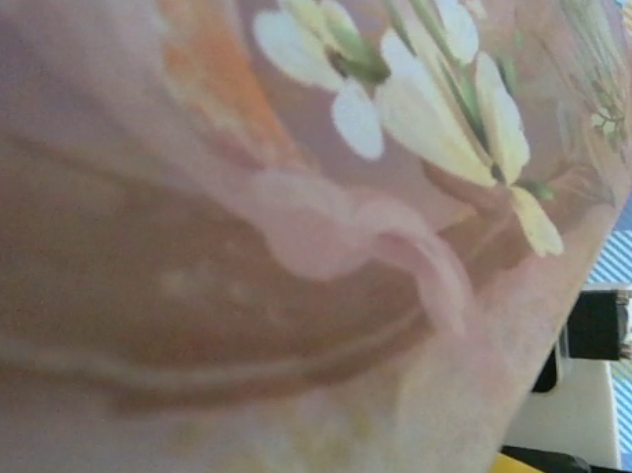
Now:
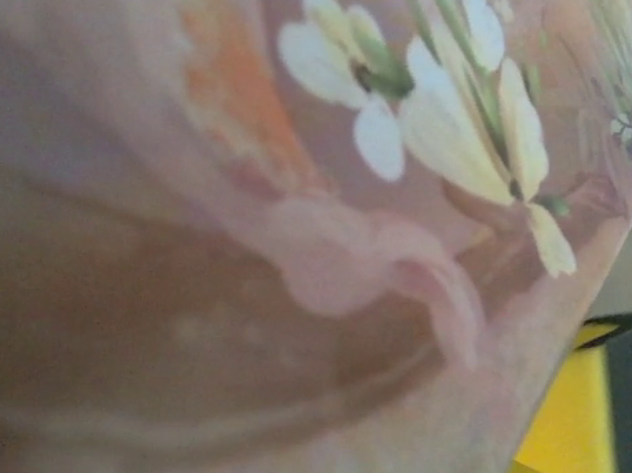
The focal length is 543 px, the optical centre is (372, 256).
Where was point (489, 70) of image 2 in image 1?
moved
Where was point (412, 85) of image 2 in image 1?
moved
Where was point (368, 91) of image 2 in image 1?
moved
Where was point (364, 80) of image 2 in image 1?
moved
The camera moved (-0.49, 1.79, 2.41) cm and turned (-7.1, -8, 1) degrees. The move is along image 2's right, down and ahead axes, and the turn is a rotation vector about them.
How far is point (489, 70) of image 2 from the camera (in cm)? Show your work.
Match in image 1: it moved, so can't triangulate
Depth by eye ≈ 7.6 cm
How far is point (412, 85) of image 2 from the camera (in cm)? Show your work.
Match in image 1: it moved, so can't triangulate
Depth by eye ≈ 6.3 cm
